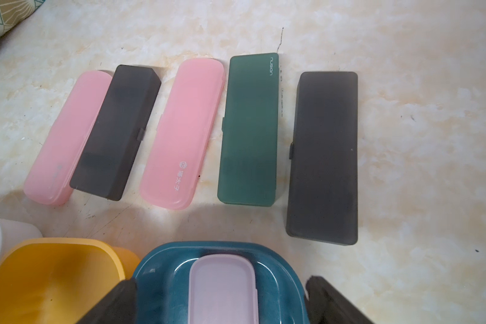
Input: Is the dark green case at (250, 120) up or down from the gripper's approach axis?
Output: Shift up.
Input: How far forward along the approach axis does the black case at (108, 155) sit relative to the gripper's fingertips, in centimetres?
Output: 22.3 cm or so.
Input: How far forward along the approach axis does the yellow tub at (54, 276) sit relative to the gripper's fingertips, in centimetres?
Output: 13.5 cm or so.
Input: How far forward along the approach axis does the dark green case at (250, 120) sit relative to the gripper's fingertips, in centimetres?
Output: 21.8 cm or so.
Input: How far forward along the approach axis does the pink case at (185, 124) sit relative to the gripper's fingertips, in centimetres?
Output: 24.1 cm or so.
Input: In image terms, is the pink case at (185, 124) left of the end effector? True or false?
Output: True
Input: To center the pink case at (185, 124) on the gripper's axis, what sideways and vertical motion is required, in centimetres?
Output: The gripper should go 5.4 cm to the left and 2.2 cm up.
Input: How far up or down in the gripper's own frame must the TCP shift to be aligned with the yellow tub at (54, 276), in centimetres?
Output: Go 15.1 cm down.
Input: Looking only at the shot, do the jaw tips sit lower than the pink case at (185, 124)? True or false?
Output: True.
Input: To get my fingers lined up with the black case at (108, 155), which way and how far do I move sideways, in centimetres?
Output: About 16.9 cm to the left, I think.
